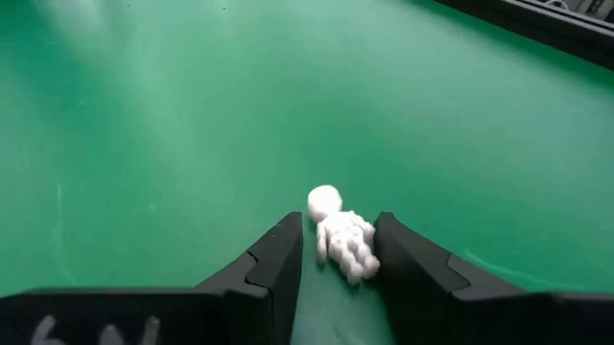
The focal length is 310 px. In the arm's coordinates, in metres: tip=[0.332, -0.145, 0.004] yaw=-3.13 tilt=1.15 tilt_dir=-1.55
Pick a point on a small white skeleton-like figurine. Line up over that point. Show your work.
Small white skeleton-like figurine: at (341, 235)
Going straight down, the gripper lands at: (340, 226)
Error right in the image ≈ 0.000 m
Error up in the image ≈ -0.006 m
Image right, in the arm's axes = (cos(yaw), sin(yaw)) = (cos(-3.13), sin(-3.13)) = (-1.000, -0.012)
Image up, in the arm's axes = (-sin(yaw), cos(yaw)) = (0.012, -1.000)
Move = error right * image right + error up * image up = 0.000 * (-1.000, -0.012) + (-0.006) * (0.012, -1.000) = (0.000, 0.006) m
Target = tip + move = (0.332, -0.145) + (0.000, 0.006) = (0.332, -0.139) m
Length of the move = sqrt(0.000^2 + 0.006^2) = 0.006 m
Lined up before moving (within 0.02 m)? 0.006 < 0.02, so yes
